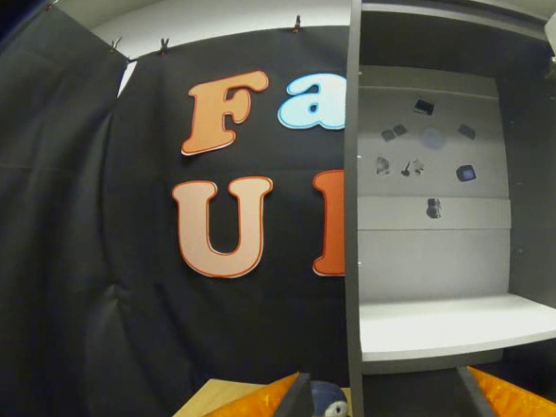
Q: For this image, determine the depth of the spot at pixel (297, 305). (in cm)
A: Roughly 80.4 cm
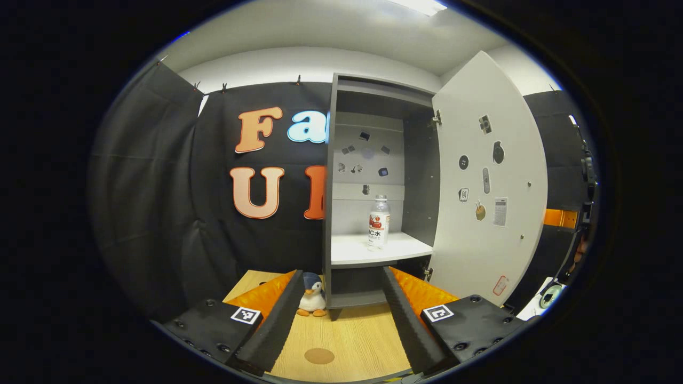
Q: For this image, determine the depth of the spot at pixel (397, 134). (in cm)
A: Roughly 76.8 cm
